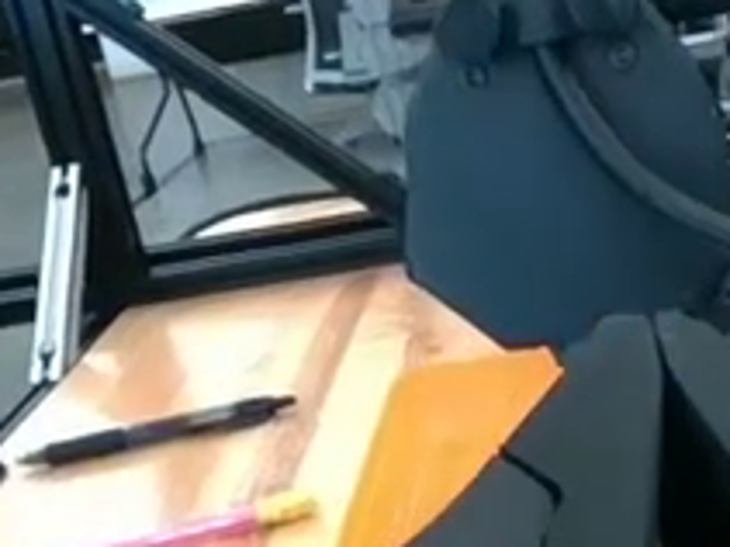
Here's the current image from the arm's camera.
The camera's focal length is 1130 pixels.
What's the extra depth of the surface at (x=67, y=323) beyond the surface at (x=669, y=129), in millimeters? Return JSON. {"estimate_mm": 549}
Am I right that the surface at (x=503, y=5) is closer to the camera than the surface at (x=285, y=347), or not? Return JSON. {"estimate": true}
whats closer to the camera the surface at (x=527, y=482) or the surface at (x=527, y=181)
Return JSON. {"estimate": "surface at (x=527, y=482)"}
